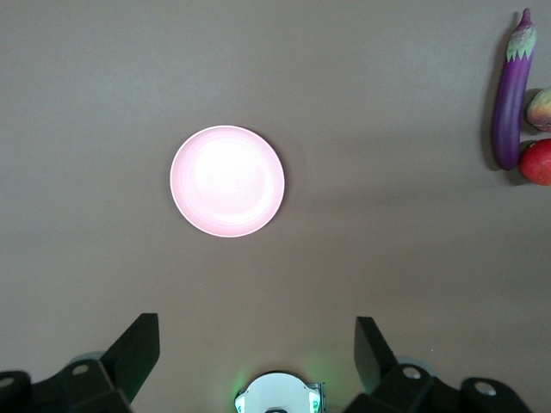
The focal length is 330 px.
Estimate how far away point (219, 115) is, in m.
0.569
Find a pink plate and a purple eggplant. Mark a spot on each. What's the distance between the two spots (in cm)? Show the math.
Pink plate: at (226, 172), depth ≈ 59.2 cm
Purple eggplant: at (508, 111), depth ≈ 54.4 cm
Offset in the image plane ≈ 47.9 cm
Depth offset = 59.2 − 54.4 = 4.8 cm
Total distance = √(offset in the image plane² + depth offset²) = √(47.9² + 4.8²) = 48.1 cm
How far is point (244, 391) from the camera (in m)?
0.737
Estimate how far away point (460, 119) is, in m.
0.578
